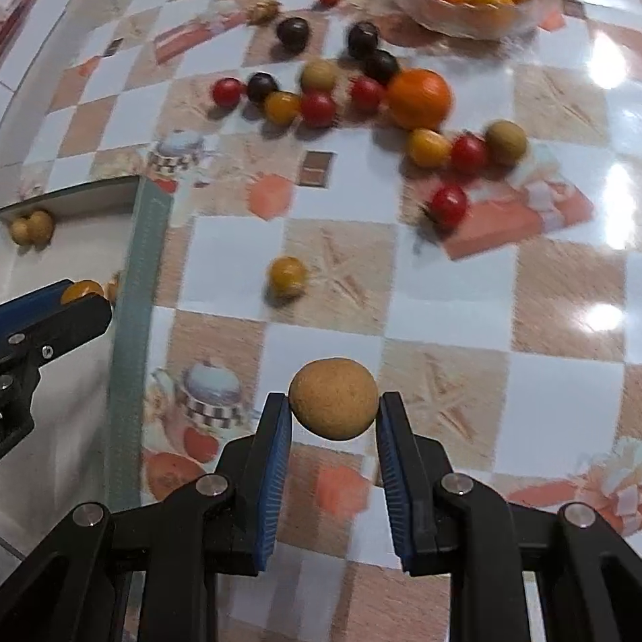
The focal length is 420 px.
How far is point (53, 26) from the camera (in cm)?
136.5
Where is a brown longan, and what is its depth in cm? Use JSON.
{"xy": [334, 397], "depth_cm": 11.1}
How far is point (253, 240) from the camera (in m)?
0.25
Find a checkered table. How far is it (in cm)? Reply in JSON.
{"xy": [576, 281], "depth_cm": 19.4}
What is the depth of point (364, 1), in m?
0.27
